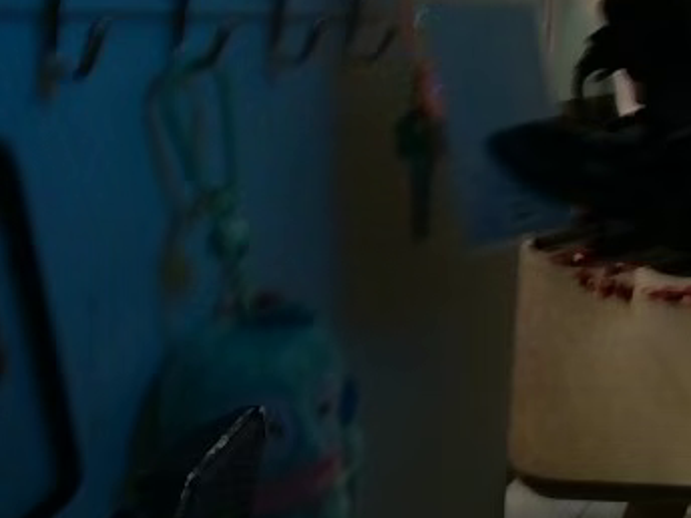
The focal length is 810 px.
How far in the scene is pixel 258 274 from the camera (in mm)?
296

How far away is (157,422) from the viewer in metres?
0.255

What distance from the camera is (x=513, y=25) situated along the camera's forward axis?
0.323 meters

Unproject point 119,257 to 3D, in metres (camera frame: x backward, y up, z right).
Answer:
(-0.244, 0.000, -0.065)

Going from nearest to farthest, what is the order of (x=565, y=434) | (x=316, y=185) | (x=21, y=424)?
(x=21, y=424) → (x=316, y=185) → (x=565, y=434)

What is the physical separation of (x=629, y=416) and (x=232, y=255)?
428mm

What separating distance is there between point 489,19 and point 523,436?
0.343 metres

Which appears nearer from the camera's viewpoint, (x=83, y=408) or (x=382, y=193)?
(x=83, y=408)

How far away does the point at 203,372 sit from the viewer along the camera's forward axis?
9.74 inches

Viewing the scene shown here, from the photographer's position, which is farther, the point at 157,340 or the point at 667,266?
the point at 667,266

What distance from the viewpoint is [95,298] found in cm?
23.8

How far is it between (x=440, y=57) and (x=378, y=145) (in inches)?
1.94

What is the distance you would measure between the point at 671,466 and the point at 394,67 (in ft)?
1.162

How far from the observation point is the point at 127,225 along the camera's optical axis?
246 millimetres

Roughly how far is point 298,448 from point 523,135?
0.157 metres

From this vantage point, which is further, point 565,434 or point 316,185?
point 565,434

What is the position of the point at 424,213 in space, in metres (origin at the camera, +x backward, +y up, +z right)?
(-0.385, 0.021, 0.039)

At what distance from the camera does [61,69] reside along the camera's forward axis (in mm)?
219

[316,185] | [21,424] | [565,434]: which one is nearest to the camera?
[21,424]

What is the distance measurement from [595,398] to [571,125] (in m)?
0.363

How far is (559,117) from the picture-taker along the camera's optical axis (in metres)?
0.327

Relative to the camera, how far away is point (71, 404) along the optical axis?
0.234 meters

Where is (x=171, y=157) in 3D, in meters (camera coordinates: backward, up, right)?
(-0.256, 0.030, -0.052)
